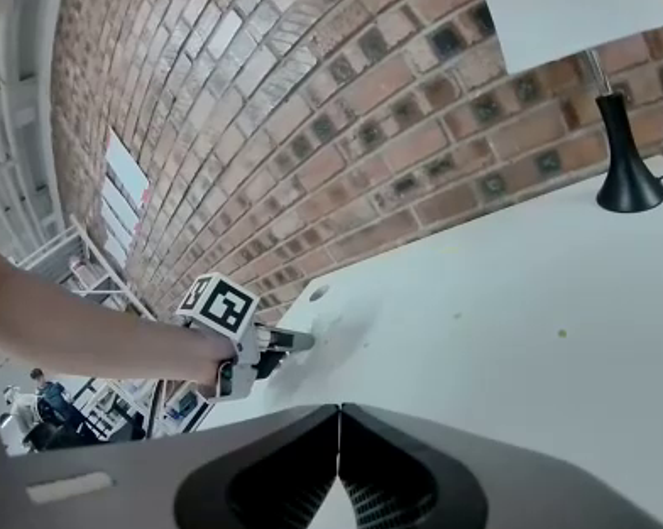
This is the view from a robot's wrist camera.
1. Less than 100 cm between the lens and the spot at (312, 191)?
Yes
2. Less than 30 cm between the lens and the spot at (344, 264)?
No
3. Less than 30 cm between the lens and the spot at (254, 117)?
No
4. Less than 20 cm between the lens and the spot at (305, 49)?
No
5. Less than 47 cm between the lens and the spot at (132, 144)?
No
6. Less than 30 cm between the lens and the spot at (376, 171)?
No
